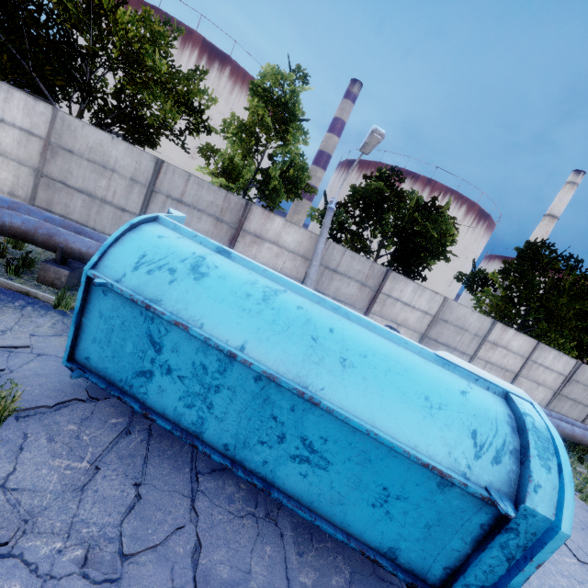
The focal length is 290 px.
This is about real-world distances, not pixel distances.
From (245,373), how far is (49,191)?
9.47m

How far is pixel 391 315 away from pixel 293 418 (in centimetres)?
959

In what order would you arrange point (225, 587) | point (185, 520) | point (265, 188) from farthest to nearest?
1. point (265, 188)
2. point (185, 520)
3. point (225, 587)

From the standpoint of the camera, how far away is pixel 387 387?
126 inches

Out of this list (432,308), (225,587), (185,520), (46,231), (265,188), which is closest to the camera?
(225,587)

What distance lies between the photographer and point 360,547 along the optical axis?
10.6ft

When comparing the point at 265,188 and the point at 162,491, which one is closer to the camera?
the point at 162,491

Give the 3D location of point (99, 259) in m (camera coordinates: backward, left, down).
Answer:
(-3.61, 2.38, -0.42)

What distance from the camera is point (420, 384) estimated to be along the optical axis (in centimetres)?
329

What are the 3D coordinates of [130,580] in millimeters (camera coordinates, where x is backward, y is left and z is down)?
(-2652, 1471, 2582)

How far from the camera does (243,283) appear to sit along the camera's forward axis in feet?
12.4

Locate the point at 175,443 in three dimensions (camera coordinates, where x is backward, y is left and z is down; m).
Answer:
(-4.22, 1.70, 2.14)

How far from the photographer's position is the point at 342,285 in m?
11.2

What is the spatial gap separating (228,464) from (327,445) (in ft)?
4.06

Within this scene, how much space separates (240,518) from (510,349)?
47.8ft

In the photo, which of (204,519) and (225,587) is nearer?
(225,587)

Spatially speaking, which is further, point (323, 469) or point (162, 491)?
point (162, 491)

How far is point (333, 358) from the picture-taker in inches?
129

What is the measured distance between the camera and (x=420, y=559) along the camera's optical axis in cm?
312

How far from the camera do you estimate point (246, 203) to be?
9648 millimetres

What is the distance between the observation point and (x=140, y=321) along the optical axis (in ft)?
11.6

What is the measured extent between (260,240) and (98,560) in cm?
869

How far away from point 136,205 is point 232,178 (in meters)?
7.16
